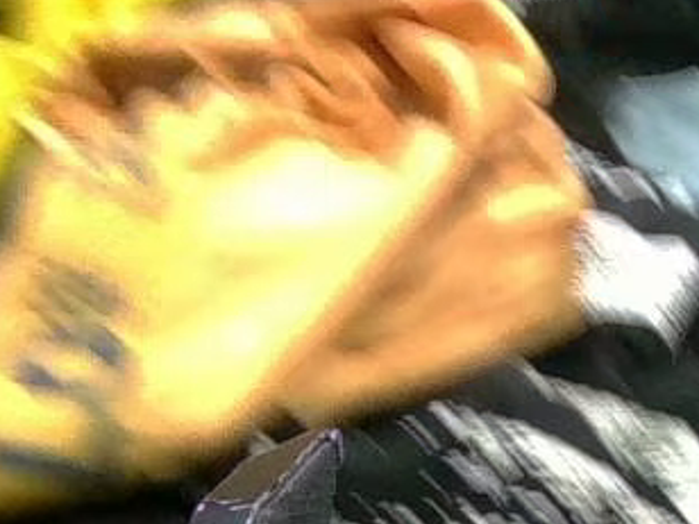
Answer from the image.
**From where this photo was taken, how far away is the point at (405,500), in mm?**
195 millimetres.

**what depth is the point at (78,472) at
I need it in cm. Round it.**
19 centimetres.

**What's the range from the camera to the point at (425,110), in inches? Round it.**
10 inches.

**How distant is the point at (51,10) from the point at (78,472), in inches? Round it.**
10 inches.

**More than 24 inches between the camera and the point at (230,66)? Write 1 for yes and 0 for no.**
0

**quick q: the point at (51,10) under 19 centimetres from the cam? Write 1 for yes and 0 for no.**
0

